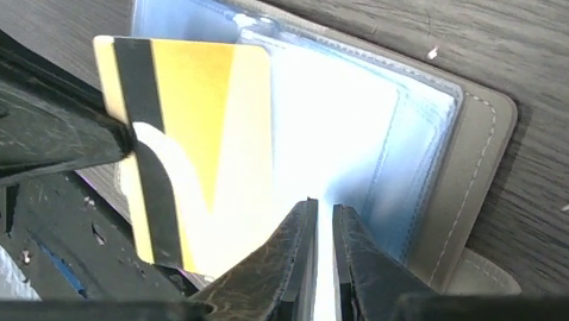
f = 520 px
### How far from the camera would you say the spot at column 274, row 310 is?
Maybe 2.9 inches.

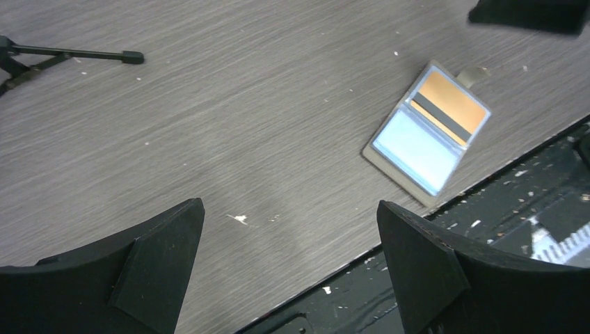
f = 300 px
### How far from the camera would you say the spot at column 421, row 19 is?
Maybe 15.3 inches.

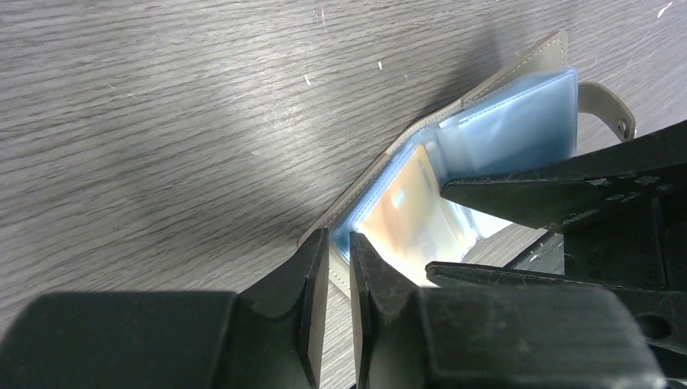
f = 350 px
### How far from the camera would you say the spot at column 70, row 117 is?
Maybe 3.6 inches.

